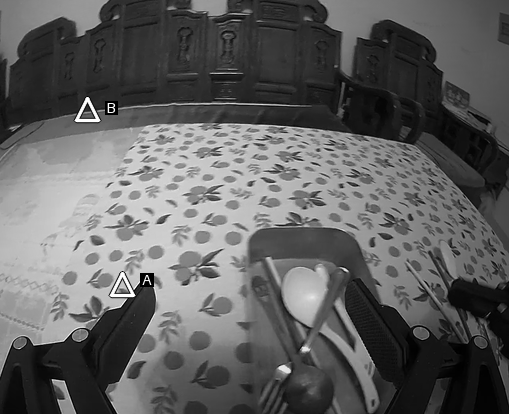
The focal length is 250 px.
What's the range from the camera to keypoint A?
0.240m
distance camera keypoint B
1.053m
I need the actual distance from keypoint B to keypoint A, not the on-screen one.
1.297m
